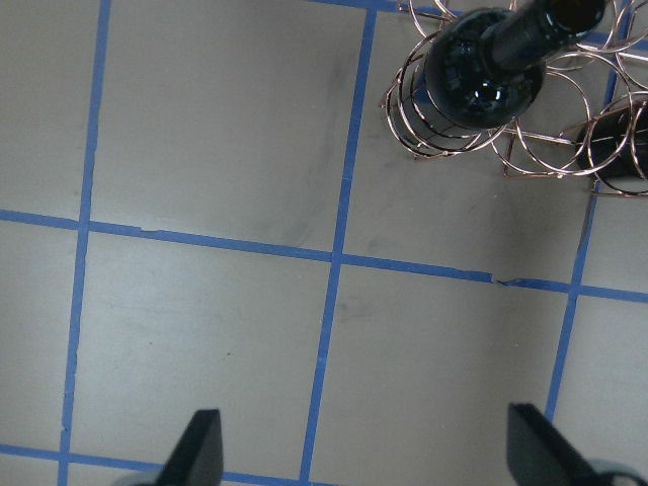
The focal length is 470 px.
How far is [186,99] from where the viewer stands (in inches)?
17.18

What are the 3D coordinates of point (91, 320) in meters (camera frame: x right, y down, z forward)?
(-0.233, 0.079, 0.457)

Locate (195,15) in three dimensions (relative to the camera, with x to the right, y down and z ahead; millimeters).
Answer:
(-123, -206, 428)

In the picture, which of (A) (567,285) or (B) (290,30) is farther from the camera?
(A) (567,285)

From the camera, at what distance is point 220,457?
14.5 centimetres

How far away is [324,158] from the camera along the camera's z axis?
0.44 m

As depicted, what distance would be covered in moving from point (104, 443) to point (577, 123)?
562 millimetres

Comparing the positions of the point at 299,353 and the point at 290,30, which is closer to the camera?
the point at 290,30

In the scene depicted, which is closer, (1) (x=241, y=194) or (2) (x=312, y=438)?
(1) (x=241, y=194)

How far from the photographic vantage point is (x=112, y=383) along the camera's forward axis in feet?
1.52

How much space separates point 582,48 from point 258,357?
42.3 cm

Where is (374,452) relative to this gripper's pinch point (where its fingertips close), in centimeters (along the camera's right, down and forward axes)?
(3.4, 15.6, 31.8)

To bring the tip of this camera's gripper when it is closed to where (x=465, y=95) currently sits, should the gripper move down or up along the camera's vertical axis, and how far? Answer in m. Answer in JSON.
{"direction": "up", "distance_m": 0.146}

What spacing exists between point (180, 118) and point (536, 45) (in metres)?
0.33

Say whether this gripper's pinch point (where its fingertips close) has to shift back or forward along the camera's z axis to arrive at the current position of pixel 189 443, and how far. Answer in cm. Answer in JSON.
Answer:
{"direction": "back", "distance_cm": 3.8}

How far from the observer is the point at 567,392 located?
47.4 cm

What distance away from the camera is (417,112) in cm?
34.7

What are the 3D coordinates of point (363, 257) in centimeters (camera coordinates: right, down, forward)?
(3.3, 1.7, 45.5)

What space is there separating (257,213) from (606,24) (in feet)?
1.22

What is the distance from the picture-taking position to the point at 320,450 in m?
0.48

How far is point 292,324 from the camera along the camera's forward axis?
1.514ft

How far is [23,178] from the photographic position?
1.449 feet

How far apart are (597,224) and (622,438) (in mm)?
226

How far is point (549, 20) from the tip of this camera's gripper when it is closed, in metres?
0.17

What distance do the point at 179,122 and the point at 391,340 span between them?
0.29 metres
